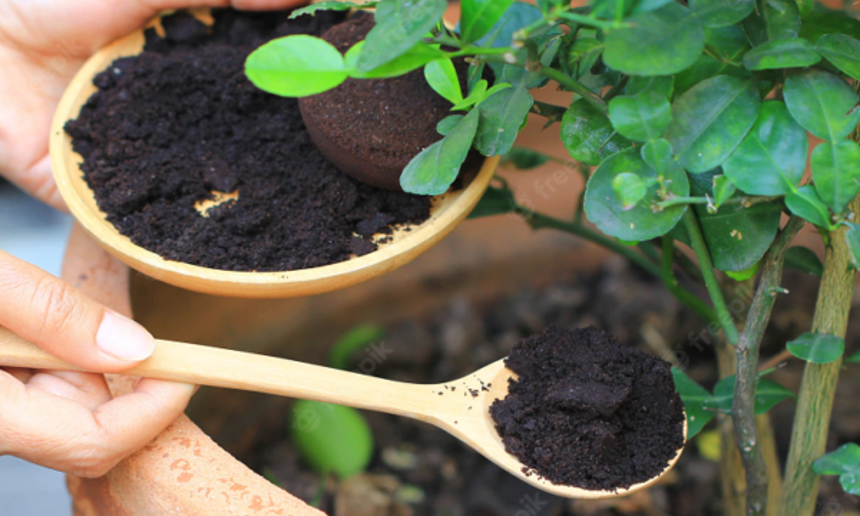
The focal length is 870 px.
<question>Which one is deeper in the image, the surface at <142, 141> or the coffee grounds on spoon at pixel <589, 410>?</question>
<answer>The surface at <142, 141> is further.</answer>
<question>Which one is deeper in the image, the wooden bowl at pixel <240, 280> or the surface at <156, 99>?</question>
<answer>The surface at <156, 99> is further.</answer>
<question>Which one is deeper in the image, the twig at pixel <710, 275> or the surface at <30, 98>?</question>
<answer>The surface at <30, 98> is further.</answer>
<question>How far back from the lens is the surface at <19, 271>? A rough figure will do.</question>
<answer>The camera is 26 centimeters from the surface at <19, 271>.</answer>
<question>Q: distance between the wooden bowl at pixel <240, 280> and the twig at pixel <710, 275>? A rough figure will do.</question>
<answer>I'd say 15 centimeters.</answer>
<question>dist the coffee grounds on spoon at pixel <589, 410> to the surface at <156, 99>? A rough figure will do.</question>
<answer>approx 20 centimeters</answer>
